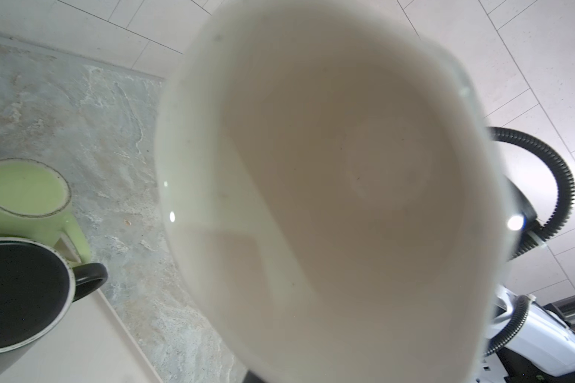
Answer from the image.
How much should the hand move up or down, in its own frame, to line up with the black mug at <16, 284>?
It's 1.9 in down.
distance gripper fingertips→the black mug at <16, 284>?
That's about 8.9 in.
